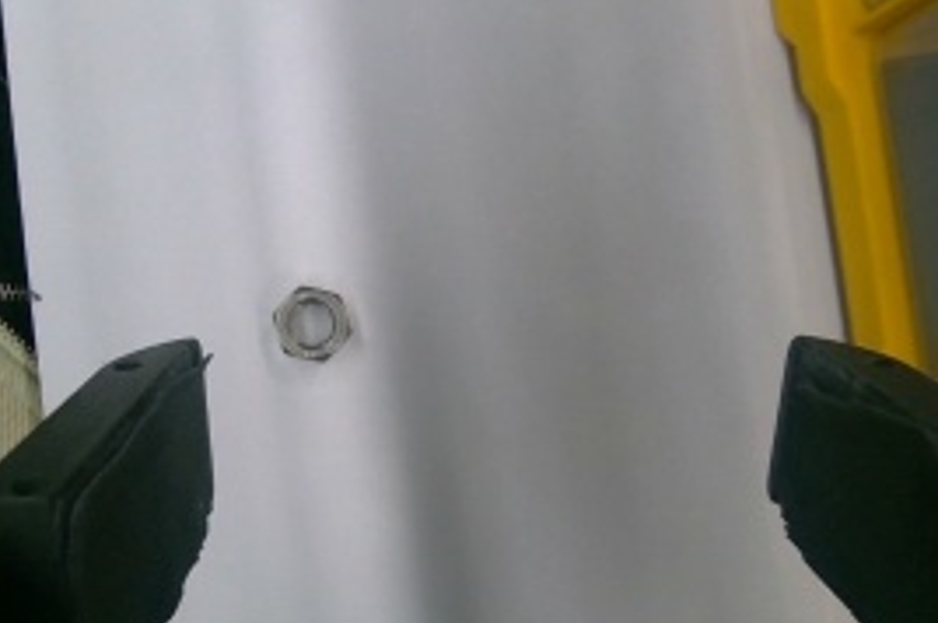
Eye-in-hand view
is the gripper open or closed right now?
it's open
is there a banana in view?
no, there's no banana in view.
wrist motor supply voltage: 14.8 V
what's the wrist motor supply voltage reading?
14.8 V
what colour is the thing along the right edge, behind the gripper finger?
yellow
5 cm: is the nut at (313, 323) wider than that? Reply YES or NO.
NO
